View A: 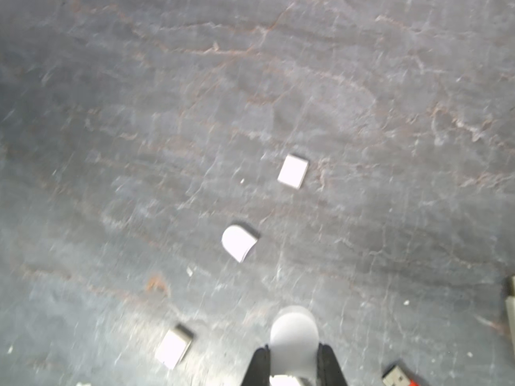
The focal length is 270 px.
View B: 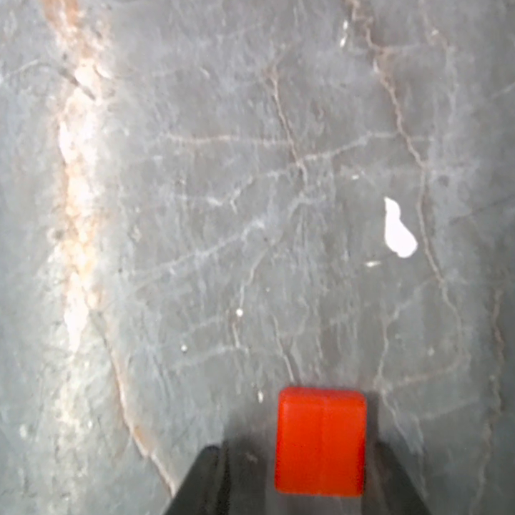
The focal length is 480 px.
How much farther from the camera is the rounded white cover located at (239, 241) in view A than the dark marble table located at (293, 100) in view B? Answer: 8.2 centimeters
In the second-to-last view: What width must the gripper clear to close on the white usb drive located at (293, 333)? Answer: 1.7 centimeters
